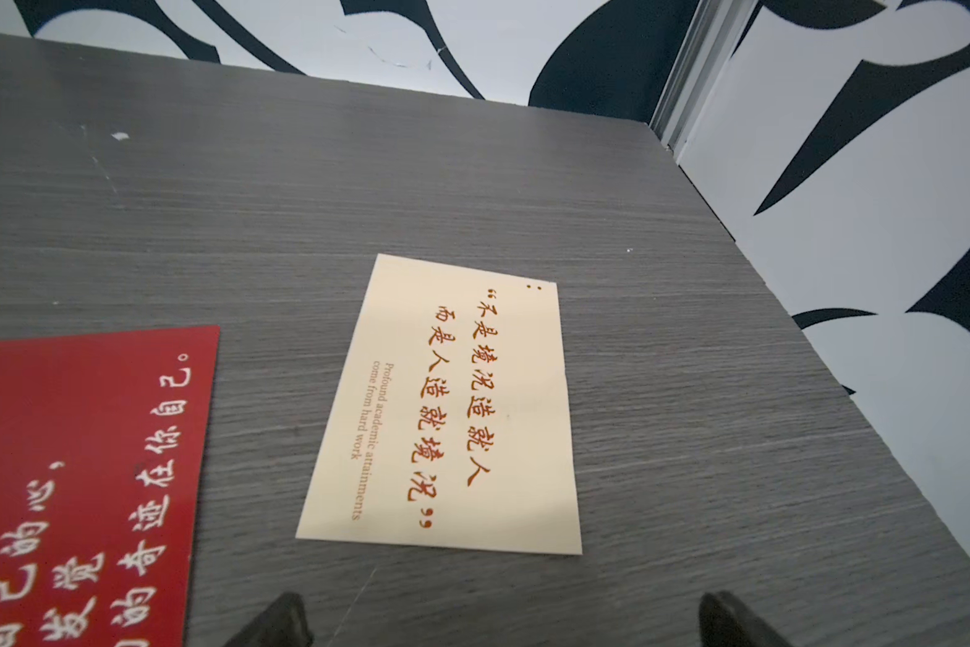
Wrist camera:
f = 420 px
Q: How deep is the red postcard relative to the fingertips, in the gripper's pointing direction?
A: 2.3 in
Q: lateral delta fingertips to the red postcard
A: Left by 6.1 in
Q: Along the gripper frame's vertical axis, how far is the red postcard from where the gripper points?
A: Up by 0.4 in
